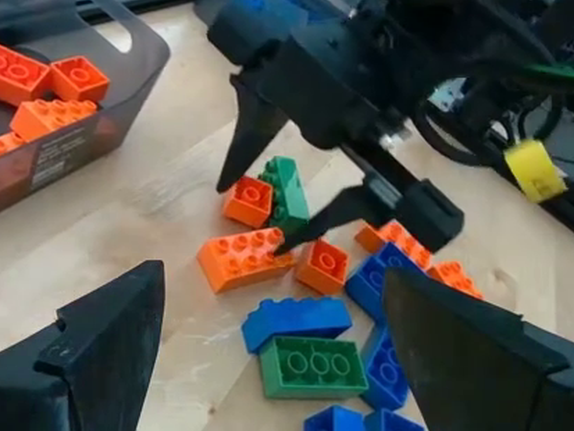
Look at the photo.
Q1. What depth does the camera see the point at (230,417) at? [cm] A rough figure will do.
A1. approximately 26cm

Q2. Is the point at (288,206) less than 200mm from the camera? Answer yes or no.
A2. no

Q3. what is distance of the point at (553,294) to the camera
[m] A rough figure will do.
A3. approximately 0.53m

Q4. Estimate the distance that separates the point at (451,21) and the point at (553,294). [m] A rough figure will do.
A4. approximately 0.41m

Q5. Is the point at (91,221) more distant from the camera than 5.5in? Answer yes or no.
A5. yes

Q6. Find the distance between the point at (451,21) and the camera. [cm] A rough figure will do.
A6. approximately 22cm

